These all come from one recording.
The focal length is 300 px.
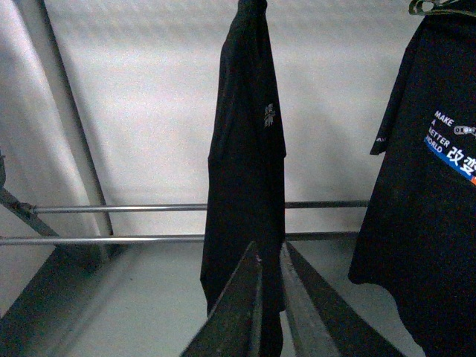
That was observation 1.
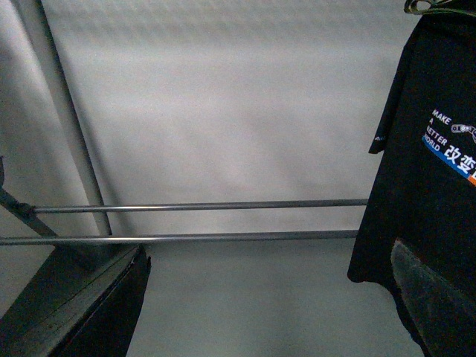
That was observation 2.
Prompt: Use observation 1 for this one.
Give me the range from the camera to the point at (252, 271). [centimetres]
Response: Roughly 8.1cm

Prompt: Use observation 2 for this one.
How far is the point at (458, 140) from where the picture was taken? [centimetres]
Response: Roughly 54.8cm

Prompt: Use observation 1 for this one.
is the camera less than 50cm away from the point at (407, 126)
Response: No

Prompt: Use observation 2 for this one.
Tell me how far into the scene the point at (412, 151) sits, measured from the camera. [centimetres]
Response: Roughly 65.8cm

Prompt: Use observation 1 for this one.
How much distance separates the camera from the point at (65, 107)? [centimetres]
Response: Roughly 115.6cm

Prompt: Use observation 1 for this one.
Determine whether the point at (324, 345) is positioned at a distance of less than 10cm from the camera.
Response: Yes

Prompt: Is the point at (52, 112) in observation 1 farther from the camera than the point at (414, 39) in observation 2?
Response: Yes

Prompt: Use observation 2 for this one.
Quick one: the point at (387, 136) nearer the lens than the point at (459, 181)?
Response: No

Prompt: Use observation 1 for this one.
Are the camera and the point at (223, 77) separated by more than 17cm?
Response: Yes

